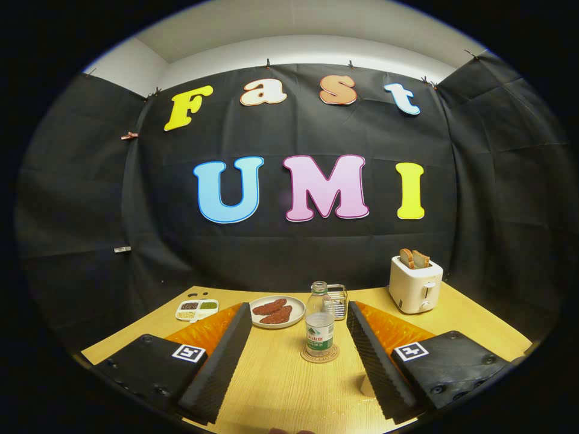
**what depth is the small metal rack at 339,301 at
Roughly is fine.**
Its depth is about 20 in.

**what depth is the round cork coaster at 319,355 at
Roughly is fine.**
Its depth is about 13 in.

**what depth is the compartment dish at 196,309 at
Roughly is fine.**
Its depth is about 23 in.

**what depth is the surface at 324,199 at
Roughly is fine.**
Its depth is about 30 in.

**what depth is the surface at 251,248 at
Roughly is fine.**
Its depth is about 31 in.

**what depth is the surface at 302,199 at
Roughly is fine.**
Its depth is about 30 in.

